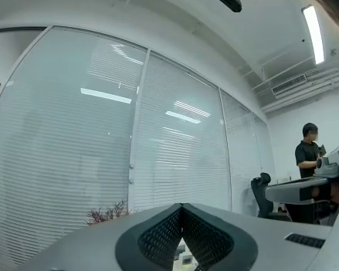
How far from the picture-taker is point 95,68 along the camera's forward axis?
787 mm

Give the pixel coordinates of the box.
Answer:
[184, 262]

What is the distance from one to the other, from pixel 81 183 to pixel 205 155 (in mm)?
1001

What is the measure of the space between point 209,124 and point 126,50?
1.15 meters

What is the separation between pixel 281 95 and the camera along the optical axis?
6.976 ft

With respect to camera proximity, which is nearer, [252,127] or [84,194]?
[84,194]

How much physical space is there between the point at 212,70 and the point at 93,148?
1942 mm

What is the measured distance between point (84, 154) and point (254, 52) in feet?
10.58

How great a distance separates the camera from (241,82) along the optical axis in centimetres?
236.0

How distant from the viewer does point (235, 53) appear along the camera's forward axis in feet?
6.96

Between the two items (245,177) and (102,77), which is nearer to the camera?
(102,77)

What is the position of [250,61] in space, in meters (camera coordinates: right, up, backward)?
(1.777, 1.723, -2.087)

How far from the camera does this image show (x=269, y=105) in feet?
8.39

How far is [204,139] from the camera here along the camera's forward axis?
1.14 metres

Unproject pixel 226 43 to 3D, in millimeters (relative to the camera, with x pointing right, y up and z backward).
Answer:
(1112, 1923, -1926)

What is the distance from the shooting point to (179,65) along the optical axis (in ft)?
4.25

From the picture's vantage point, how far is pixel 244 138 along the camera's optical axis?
5.281 ft

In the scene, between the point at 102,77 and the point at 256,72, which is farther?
the point at 256,72
